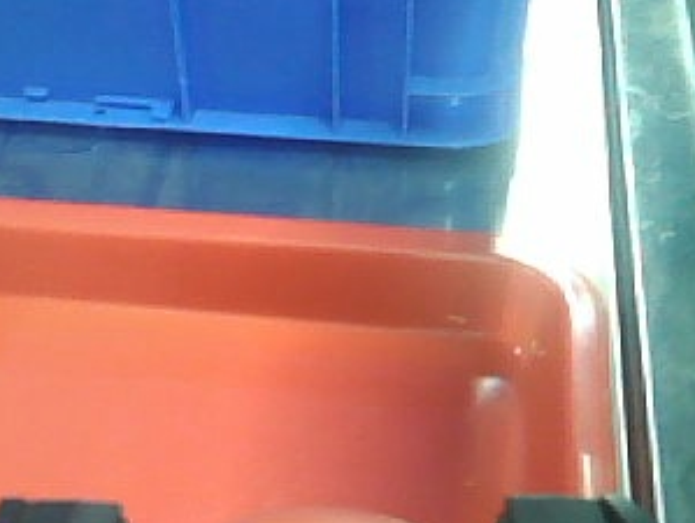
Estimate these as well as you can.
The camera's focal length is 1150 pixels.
Now find how far the surface at x=677, y=266 is from the surface at x=491, y=256. Answer: 68 mm
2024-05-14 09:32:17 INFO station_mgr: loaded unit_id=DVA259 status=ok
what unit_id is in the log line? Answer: DVA259
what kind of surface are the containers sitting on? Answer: a shiny, light-reflecting flat surface
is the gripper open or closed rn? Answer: It looks open, with the two dark tips well apart.
What is the distance between the surface at x=538, y=428 and the red tray located at x=245, y=387, measured point to point? Answer: 100 mm
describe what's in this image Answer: A close-up of an empty-looking red plastic tray with part of a blue plastic bin behind it, and two dark gripper tips at the bottom edge.
how far is it the surface at x=101, y=438 to the surface at x=635, y=282 Answer: 192 mm
